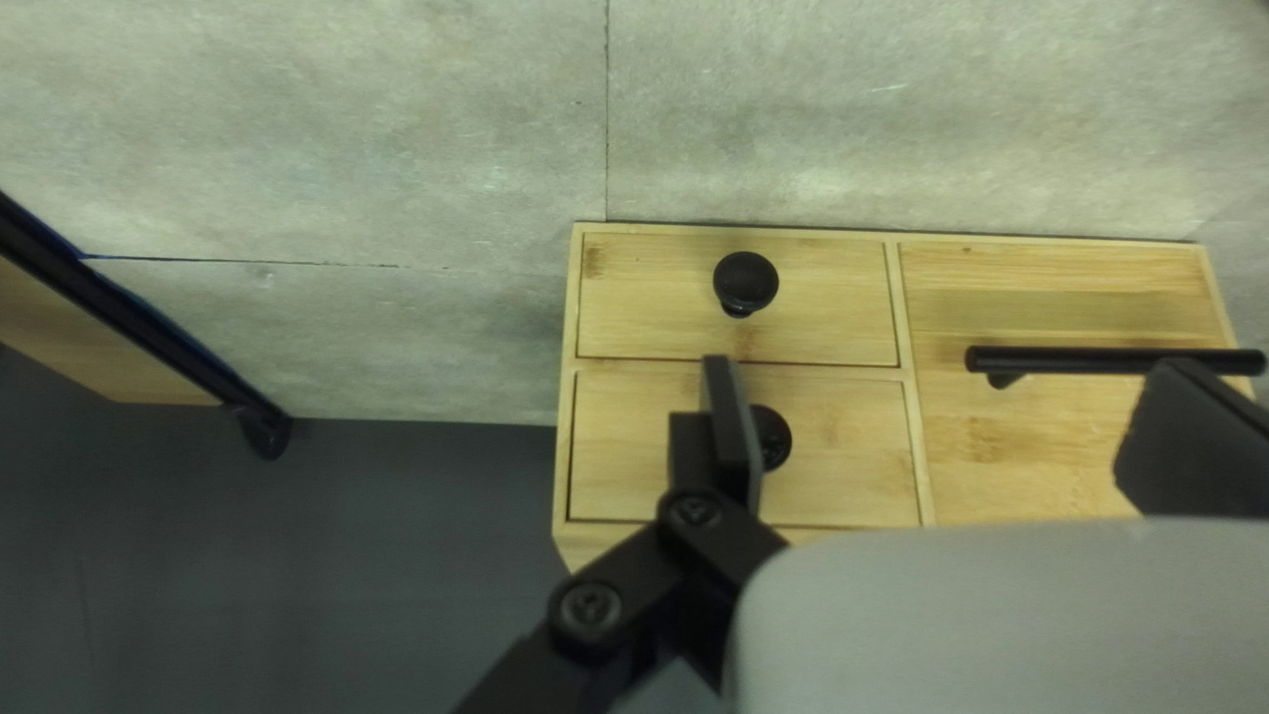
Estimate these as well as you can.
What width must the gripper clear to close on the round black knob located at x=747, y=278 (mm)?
29 millimetres
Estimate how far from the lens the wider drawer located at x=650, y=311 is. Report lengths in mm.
345 millimetres
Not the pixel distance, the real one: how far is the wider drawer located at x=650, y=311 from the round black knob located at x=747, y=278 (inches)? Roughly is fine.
2 inches
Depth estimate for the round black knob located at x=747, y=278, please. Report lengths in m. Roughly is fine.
0.33 metres
